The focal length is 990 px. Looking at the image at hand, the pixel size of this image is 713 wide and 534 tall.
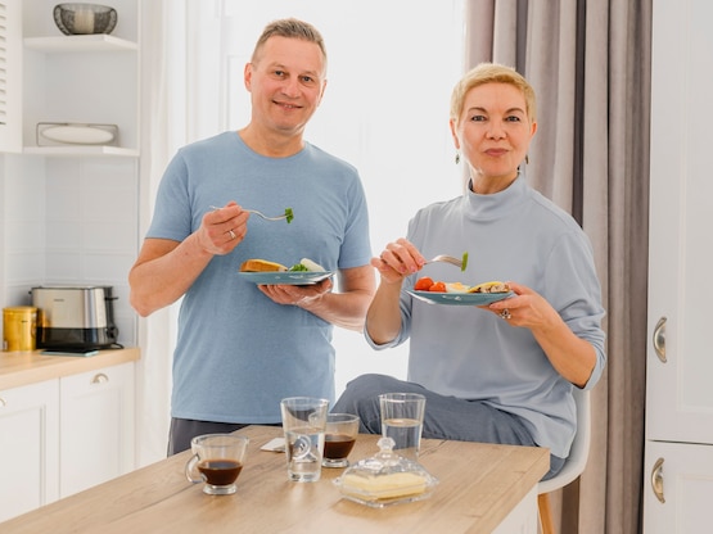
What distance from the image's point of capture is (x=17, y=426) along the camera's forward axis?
3.33 metres

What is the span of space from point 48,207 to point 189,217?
179 centimetres

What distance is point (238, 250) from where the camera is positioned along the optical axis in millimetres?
2474

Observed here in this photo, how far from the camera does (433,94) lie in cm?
365

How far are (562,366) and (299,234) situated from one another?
79cm

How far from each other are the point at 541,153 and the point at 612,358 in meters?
0.72

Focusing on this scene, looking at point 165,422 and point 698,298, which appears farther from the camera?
point 165,422

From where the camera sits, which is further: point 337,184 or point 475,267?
point 337,184

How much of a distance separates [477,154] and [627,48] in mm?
1272

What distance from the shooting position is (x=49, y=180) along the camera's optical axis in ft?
13.4

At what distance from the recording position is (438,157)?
3.66 m

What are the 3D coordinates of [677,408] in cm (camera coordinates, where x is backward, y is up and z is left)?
(-289, -42, -94)

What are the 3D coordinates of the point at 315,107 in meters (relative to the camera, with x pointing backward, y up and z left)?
(-2.51, 0.41, 0.10)

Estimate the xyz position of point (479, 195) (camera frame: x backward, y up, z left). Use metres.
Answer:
(-2.28, 0.16, -0.29)

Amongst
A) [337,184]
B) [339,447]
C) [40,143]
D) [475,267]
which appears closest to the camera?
[339,447]

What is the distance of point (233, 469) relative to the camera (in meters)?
1.58

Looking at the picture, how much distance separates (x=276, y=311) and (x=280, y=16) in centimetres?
181

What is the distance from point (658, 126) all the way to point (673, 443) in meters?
0.93

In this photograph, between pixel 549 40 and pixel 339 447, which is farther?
pixel 549 40

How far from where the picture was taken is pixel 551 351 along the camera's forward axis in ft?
6.68

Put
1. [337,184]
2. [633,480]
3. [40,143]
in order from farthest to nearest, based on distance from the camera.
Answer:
1. [40,143]
2. [633,480]
3. [337,184]

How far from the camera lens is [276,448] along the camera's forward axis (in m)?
1.90

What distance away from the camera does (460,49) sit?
11.7ft
